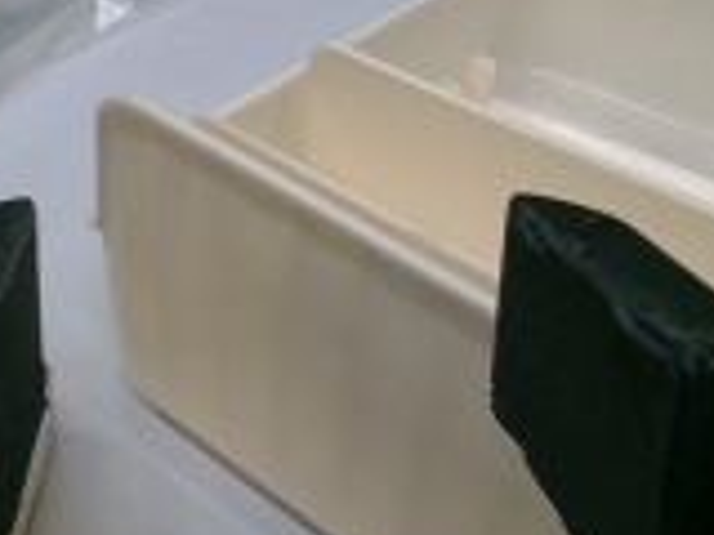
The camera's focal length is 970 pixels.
camera-to-cream divided bin at [327, 354] distance ... 16.9 cm.
the surface at [658, 176] distance from the cream divided bin at [327, 354] ... 20.3 cm.
the surface at [390, 198] distance from the surface at [488, 251] ... 2.9 cm.
camera range to the surface at [515, 363] ... 10.0 cm.
the surface at [658, 176] camera depth ... 33.8 cm.
farther item, the surface at [305, 345] vs the surface at [131, 488] ... The surface at [131, 488].
